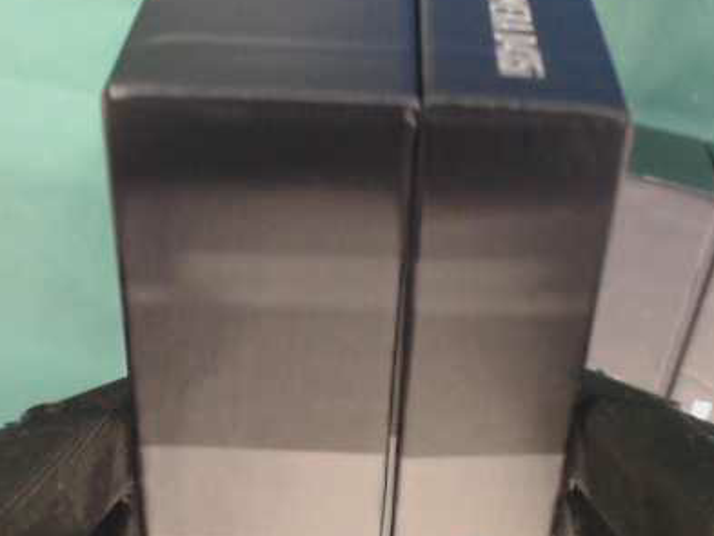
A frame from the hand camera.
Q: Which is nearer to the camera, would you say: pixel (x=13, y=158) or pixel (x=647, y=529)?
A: Pixel (x=647, y=529) is nearer.
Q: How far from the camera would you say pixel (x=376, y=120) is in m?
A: 0.107 m or so.
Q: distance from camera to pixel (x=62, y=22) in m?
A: Maybe 0.434 m.
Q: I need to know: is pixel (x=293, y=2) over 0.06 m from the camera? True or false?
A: True
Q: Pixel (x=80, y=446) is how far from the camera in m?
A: Roughly 0.123 m from the viewpoint.
